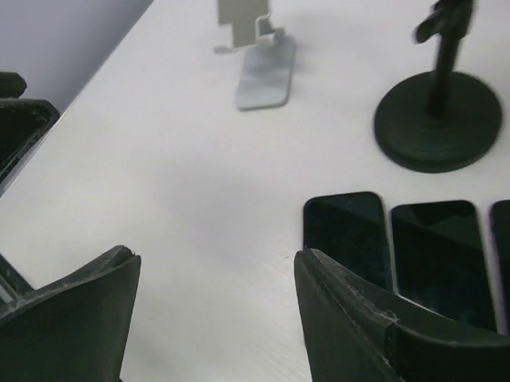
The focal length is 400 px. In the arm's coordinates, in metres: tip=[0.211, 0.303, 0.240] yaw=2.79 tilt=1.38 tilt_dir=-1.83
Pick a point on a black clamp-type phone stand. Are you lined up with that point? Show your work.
Black clamp-type phone stand: pixel (439, 112)
Spot straight below the gripper: (325, 348)
Gap right in the image: about 0.132 m
Gap up in the image: about 0.198 m
Image right, in the arm's axes = (cos(yaw), sin(yaw)) = (cos(2.79), sin(2.79)) = (-0.939, 0.344)
Image up, in the arm's axes = (-sin(yaw), cos(yaw)) = (-0.344, -0.939)
Move = gap right * image right + gap up * image up = 0.132 * (-0.939, 0.344) + 0.198 * (-0.344, -0.939) = (-0.192, -0.141) m
Goal = tip + move = (0.211, 0.303) + (-0.192, -0.141) = (0.019, 0.162) m
Length of the move = sqrt((-0.192)^2 + (-0.141)^2) = 0.238 m
Lined up (within 0.02 m)? 0.238 >= 0.02, so no
